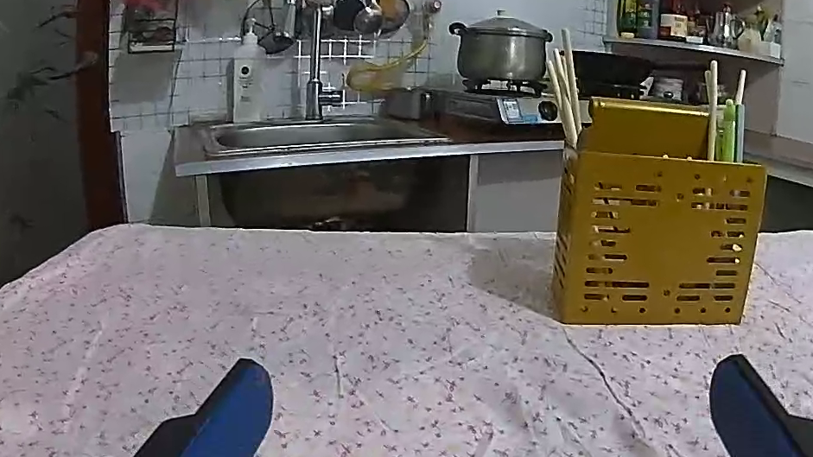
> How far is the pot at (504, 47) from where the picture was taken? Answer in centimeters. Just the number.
132.8
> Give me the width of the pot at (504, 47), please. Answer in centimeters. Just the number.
22.8
